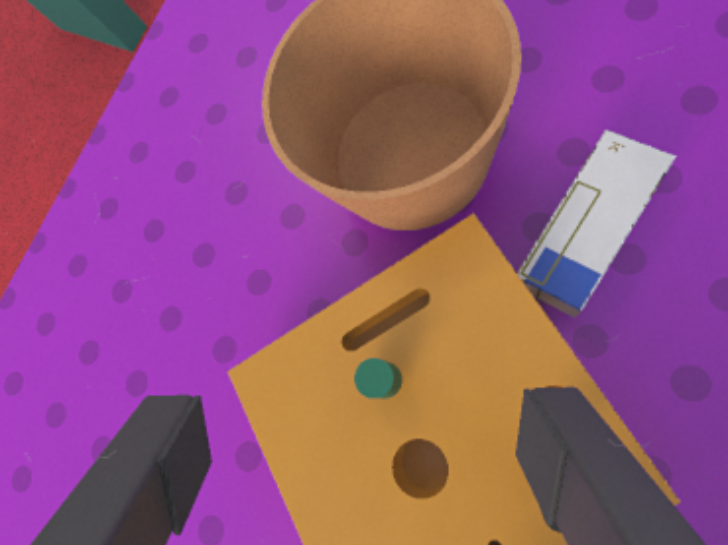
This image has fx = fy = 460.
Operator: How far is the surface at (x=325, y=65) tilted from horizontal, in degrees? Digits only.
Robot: 80
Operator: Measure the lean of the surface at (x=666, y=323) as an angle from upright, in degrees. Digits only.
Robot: 90
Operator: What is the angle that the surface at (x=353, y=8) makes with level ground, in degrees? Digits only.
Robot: 81
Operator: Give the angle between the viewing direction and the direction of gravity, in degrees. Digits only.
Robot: 23
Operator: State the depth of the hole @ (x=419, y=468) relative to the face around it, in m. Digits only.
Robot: 0.02
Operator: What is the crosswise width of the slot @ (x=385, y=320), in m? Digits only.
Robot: 0.01
